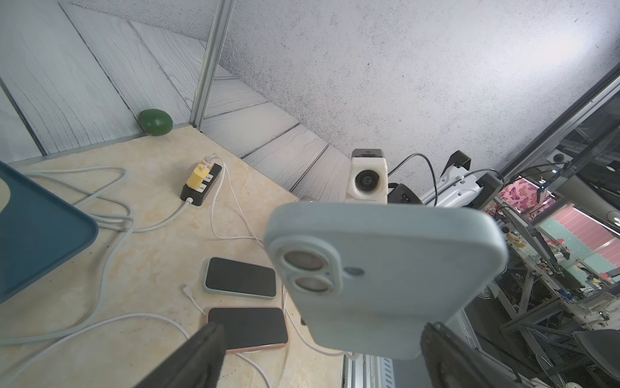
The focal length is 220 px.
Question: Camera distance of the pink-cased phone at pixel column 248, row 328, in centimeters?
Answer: Depth: 38.2 centimeters.

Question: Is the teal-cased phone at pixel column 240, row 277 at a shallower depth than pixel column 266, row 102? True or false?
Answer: True.

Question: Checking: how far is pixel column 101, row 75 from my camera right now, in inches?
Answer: 17.4 inches from the camera.

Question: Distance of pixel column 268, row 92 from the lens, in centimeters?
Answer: I'd say 72.7 centimeters.

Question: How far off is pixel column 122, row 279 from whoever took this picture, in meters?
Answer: About 0.341 meters from the camera.

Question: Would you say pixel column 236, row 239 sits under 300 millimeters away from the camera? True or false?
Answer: False.

